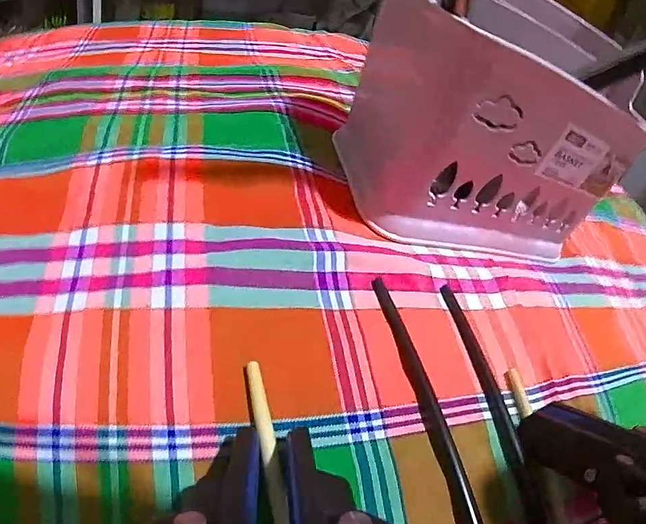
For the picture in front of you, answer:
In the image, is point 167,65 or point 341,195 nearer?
point 341,195

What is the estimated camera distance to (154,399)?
0.12 metres

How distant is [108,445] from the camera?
10.1 centimetres

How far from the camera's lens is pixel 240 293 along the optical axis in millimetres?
150

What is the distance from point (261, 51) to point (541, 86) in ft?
0.94

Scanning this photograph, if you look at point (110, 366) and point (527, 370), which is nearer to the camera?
point (110, 366)

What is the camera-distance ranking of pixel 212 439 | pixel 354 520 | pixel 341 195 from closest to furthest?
pixel 354 520 < pixel 212 439 < pixel 341 195

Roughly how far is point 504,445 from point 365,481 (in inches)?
2.41

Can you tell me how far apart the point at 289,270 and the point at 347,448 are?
72 millimetres

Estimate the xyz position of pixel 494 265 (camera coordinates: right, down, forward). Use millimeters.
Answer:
(91, -1, 210)

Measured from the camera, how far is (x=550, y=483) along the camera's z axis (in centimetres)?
13.3

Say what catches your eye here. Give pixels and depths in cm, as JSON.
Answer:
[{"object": "outer pale chopstick", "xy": [260, 403], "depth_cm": 12.3}]

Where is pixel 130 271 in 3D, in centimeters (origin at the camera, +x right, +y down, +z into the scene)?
(-7.0, 0.2, 14.3)

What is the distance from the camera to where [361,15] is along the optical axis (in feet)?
4.53

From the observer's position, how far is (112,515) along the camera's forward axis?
0.289 feet

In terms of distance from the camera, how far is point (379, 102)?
195 millimetres

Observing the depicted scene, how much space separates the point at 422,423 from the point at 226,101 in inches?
8.26

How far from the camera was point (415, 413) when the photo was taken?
139 mm
